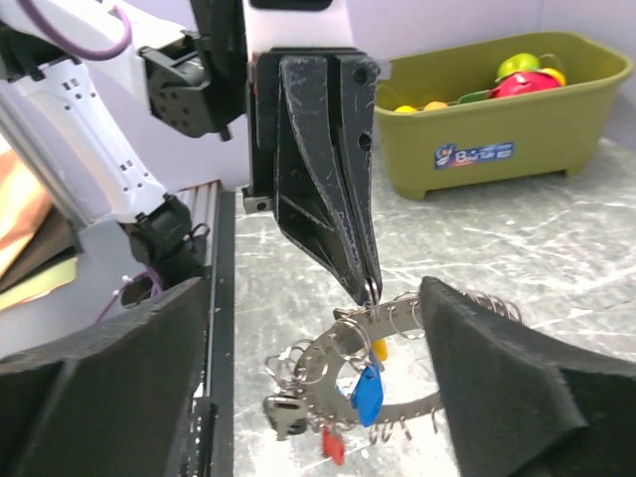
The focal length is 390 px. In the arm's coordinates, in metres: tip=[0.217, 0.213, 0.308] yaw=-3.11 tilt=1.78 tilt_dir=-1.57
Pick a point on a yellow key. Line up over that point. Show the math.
Yellow key: pixel (381, 350)
Where the gripper would land: (343, 395)
Error right in the image ≈ 0.023 m
Error up in the image ≈ 0.016 m
Image right, in the arm's axes = (cos(yaw), sin(yaw)) = (cos(-3.11), sin(-3.11)) = (-1.000, -0.032)
Image up, in the arm's axes = (-sin(yaw), cos(yaw)) = (0.032, -1.000)
Move = error right * image right + error up * image up = 0.023 * (-1.000, -0.032) + 0.016 * (0.032, -1.000) = (-0.022, -0.017) m
New position = tip + move = (0.217, 0.213) + (-0.022, -0.017) = (0.195, 0.196) m
Distance to move = sqrt((-0.022)^2 + (-0.017)^2) = 0.028 m
Already lined up (within 0.02 m)? 0.028 >= 0.02, so no
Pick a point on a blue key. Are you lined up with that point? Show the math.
Blue key: pixel (368, 397)
Where the gripper would land: (343, 395)
Error right in the image ≈ 0.013 m
Error up in the image ≈ -0.002 m
Image right, in the arm's axes = (cos(yaw), sin(yaw)) = (cos(-3.11), sin(-3.11)) = (-1.000, -0.032)
Image up, in the arm's axes = (-sin(yaw), cos(yaw)) = (0.032, -1.000)
Move = error right * image right + error up * image up = 0.013 * (-1.000, -0.032) + (-0.002) * (0.032, -1.000) = (-0.013, 0.002) m
New position = tip + move = (0.217, 0.213) + (-0.013, 0.002) = (0.204, 0.215) m
Distance to move = sqrt((-0.013)^2 + 0.002^2) = 0.013 m
Lined up (within 0.02 m)? 0.013 < 0.02, so yes
